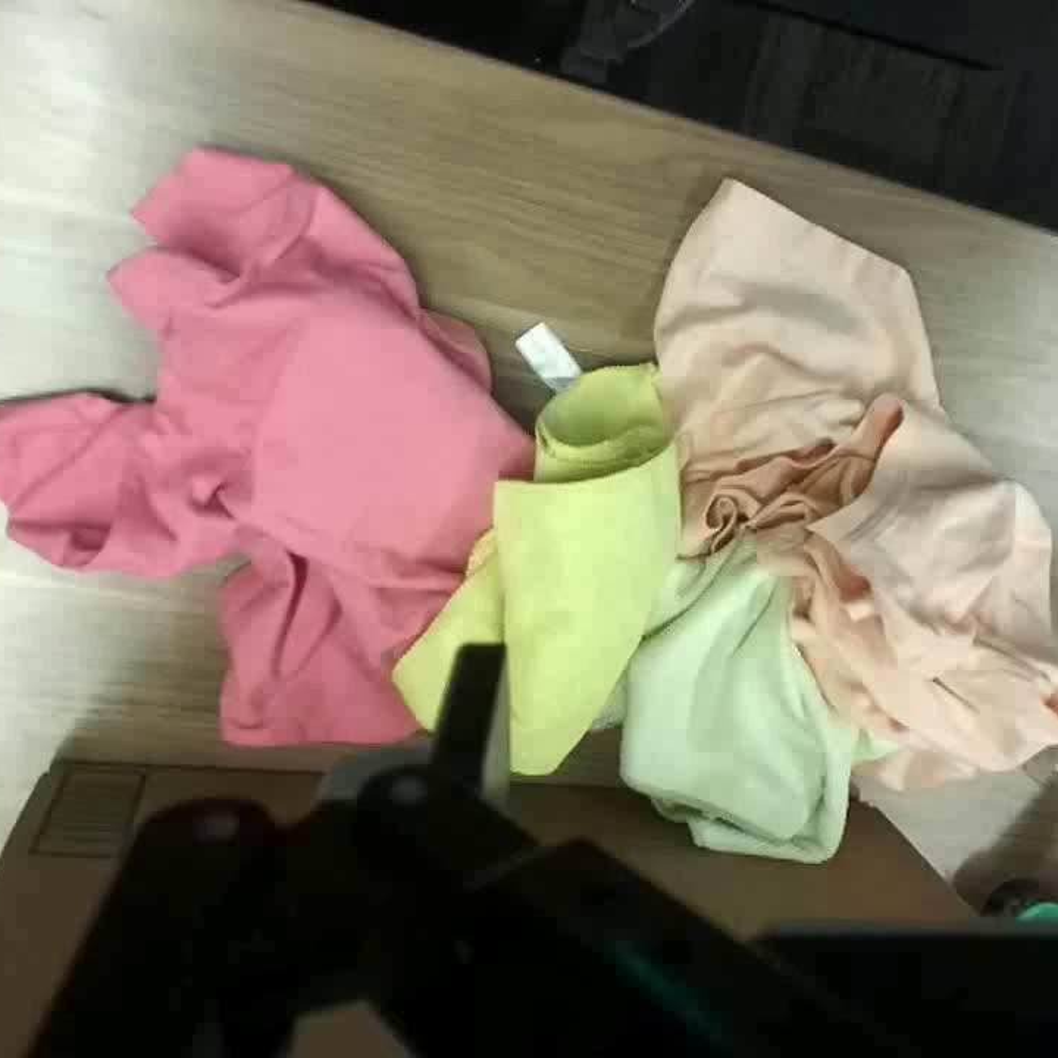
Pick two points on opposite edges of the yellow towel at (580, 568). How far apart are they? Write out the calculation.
Physical span ≈ 8.7 cm
Edges: (492, 520), (652, 608)
Span in the image = √((652 - 492)² + (608 - 520)²) = 183 px
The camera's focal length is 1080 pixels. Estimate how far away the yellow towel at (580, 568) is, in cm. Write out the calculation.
Depth = focal length × physical span / span in the image = 1080 × 8.7 / 183 = 51.3 cm
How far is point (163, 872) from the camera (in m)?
0.099
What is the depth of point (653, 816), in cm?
59.7
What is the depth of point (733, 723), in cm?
56.1
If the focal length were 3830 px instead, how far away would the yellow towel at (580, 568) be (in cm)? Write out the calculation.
Depth = focal length × physical span / span in the image = 3830 × 8.7 / 183 = 182.1 cm
